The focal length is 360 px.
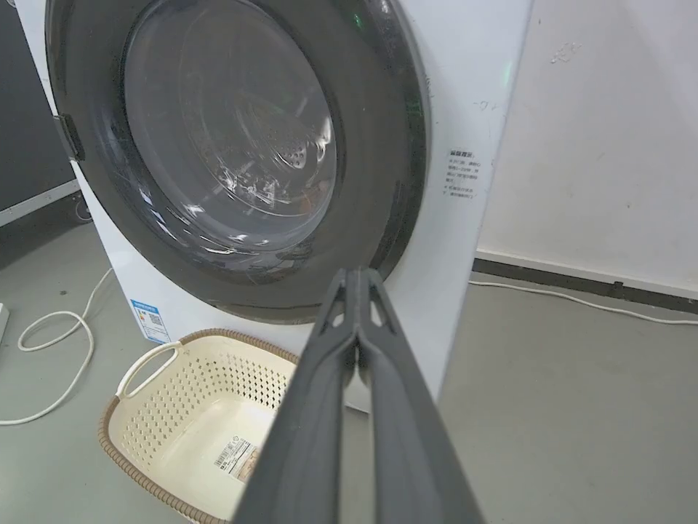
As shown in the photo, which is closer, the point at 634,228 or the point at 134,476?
the point at 134,476

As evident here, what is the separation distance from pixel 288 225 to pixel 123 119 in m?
0.257

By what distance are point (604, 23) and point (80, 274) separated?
1.400 meters

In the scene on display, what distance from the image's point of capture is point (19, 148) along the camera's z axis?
3.182ft

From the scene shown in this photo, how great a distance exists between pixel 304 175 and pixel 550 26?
0.612 metres

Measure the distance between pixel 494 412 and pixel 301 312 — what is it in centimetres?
43.8

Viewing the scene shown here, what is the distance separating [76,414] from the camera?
64.6cm

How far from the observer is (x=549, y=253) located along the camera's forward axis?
0.912m

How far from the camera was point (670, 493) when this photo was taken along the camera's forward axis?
0.532 meters

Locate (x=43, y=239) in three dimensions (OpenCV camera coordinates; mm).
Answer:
(-1048, -78, 1185)

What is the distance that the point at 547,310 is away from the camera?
88.6 cm

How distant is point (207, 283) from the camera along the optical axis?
520 mm

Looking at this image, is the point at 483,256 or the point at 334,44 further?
the point at 483,256

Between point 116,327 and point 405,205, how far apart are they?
810 mm

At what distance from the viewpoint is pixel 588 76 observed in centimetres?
69.2

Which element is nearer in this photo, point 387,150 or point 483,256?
point 387,150

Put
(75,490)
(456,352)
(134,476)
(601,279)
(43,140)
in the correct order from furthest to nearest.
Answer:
(43,140), (601,279), (456,352), (75,490), (134,476)

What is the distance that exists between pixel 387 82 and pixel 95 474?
2.336 feet

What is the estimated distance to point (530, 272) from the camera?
95.5 centimetres

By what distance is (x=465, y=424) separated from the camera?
2.101 feet

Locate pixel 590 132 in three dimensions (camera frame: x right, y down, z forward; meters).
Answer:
(0.512, -0.276, 0.741)

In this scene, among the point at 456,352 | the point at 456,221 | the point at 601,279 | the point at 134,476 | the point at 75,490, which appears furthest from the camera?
the point at 601,279

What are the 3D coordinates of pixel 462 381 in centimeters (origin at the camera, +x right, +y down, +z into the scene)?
(22.8, 24.2, 71.8)
